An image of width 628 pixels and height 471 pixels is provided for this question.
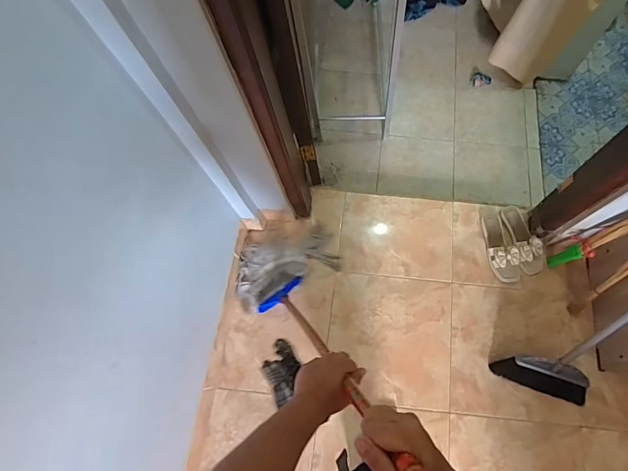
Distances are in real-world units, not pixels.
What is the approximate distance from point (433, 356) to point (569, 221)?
2.024ft

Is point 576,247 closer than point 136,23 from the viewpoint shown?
No

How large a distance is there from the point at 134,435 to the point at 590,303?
1308mm

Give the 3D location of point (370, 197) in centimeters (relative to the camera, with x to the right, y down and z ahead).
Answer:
(21.7, -14.2, 145.0)

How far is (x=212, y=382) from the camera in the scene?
1.306 metres

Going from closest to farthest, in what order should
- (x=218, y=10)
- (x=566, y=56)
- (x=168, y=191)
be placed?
(x=218, y=10), (x=168, y=191), (x=566, y=56)

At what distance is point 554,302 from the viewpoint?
1276mm

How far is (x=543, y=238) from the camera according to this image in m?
1.289

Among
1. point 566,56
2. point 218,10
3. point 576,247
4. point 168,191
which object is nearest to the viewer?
point 218,10

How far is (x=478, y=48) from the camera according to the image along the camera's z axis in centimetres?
169.9

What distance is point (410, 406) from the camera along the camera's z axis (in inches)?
48.54

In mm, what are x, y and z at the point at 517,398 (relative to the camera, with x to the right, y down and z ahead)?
(640, 508, 1204)

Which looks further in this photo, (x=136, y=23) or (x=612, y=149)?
(x=612, y=149)

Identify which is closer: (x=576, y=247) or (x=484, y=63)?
(x=576, y=247)

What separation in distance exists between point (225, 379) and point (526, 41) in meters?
1.627

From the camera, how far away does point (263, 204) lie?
1.388 m

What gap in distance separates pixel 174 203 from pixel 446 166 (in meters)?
1.070

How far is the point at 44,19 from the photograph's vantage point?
547 millimetres

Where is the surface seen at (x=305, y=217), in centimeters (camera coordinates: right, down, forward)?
(-2.4, -6.9, 143.6)

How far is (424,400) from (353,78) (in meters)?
1.296

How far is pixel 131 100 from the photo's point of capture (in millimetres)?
722

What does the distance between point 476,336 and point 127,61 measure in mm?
1197

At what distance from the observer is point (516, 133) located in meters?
1.555
